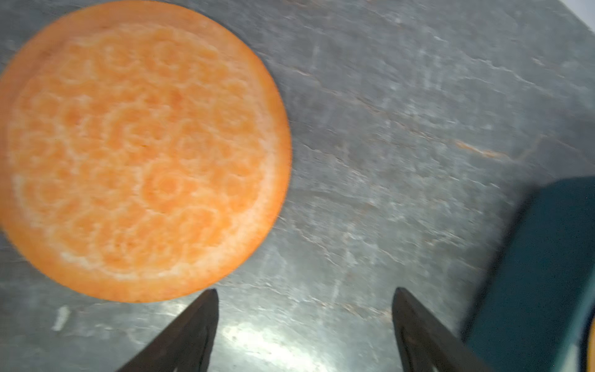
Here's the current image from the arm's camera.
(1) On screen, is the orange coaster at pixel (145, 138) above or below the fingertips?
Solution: above
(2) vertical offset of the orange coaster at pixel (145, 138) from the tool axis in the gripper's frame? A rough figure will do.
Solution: 45 millimeters up
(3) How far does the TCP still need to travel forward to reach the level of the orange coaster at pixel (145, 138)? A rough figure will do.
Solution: 95 millimeters
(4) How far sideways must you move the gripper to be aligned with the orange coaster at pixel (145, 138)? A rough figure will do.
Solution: 117 millimeters to the left
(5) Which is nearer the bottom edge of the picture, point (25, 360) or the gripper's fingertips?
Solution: point (25, 360)
